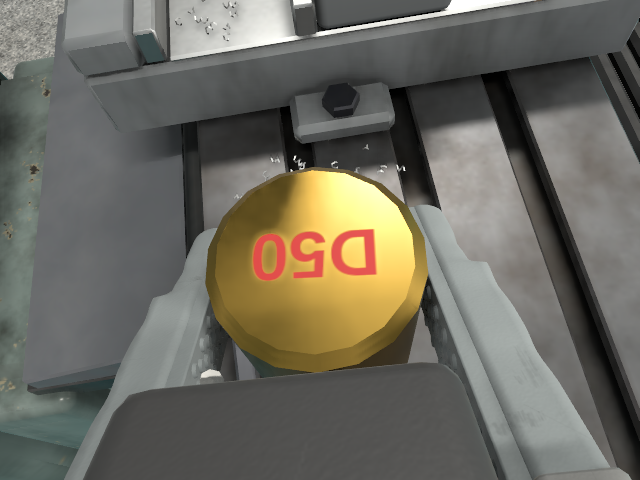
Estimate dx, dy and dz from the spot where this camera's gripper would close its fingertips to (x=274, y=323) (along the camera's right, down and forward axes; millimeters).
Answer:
(-10, 17, -52)

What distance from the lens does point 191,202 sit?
1.403 ft

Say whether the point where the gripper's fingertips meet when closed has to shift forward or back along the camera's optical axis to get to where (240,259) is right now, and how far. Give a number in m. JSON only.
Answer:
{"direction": "back", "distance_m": 0.045}

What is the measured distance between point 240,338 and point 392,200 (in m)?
0.046

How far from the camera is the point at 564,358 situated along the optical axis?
27.1cm

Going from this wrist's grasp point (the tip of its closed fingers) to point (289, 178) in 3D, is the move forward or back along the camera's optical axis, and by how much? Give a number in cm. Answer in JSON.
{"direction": "back", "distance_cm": 3.7}

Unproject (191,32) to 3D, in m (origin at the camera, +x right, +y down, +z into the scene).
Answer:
(-0.071, -0.115, 0.310)

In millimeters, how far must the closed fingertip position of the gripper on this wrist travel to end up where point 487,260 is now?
155

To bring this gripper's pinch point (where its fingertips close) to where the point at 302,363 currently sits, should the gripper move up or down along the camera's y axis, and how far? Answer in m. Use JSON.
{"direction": "down", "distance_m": 0.024}

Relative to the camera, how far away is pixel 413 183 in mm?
342

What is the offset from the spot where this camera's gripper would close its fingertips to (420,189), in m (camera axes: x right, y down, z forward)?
(0.061, -0.031, 0.171)

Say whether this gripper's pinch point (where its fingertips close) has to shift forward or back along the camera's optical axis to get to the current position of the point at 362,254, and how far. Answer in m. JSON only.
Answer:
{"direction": "back", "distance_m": 0.047}

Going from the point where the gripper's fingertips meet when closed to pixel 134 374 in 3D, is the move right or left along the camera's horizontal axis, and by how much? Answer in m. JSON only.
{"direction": "left", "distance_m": 0.035}

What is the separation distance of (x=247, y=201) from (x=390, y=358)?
0.049 metres

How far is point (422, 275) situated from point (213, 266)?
0.150 ft

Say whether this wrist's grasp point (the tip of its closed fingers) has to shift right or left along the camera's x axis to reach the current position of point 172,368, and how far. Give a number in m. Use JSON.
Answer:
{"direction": "left", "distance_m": 0.028}

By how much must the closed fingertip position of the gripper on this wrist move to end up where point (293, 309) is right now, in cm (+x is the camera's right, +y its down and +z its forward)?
(-0.6, 1.4, -5.1)

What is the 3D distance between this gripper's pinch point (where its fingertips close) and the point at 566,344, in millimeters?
167

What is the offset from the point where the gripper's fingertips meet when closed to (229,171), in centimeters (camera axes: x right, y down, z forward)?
(-5.4, -4.1, 16.5)

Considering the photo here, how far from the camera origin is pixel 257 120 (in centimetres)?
34.9
